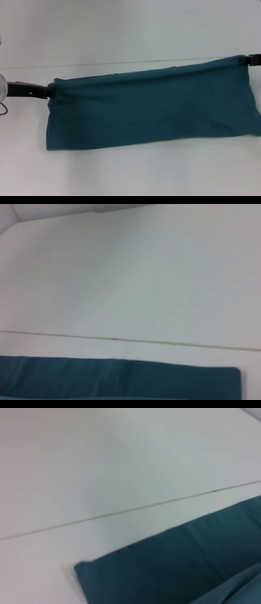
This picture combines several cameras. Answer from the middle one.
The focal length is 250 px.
camera-to-spot at pixel 23,230 minus camera-to-spot at pixel 161,393, in inches? Leave out the unit.
27.3

camera-to-spot at pixel 249,291 minus camera-to-shirt located at 114,377, in inches? Leave out the unit.
2.6

camera-to-spot at pixel 198,236 minus camera-to-spot at pixel 138,317, in inches? Leave out the unit.
6.7

